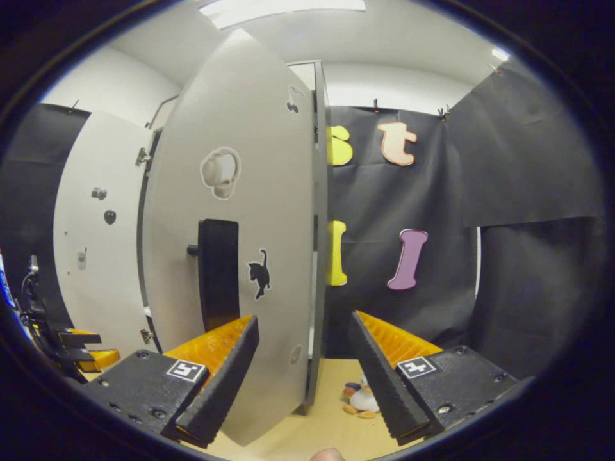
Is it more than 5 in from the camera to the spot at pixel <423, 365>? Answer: nope
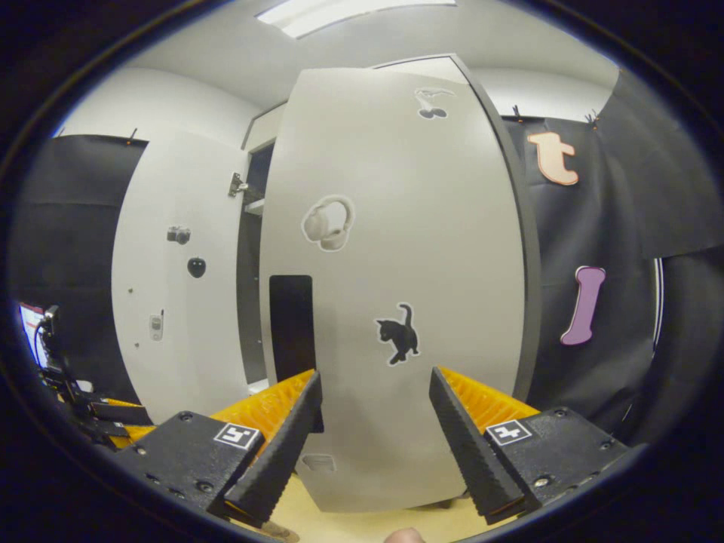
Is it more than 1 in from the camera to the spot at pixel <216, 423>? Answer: yep
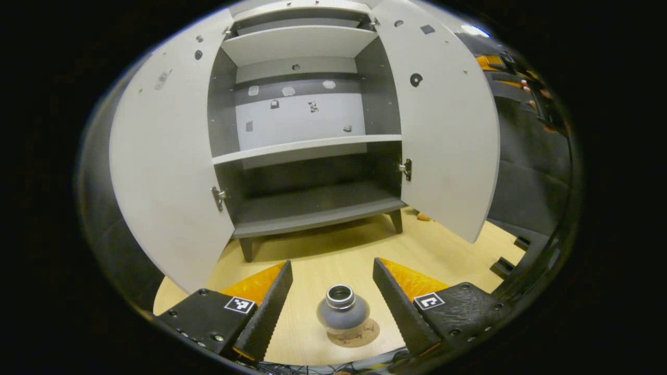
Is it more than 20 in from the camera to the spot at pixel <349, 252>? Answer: nope
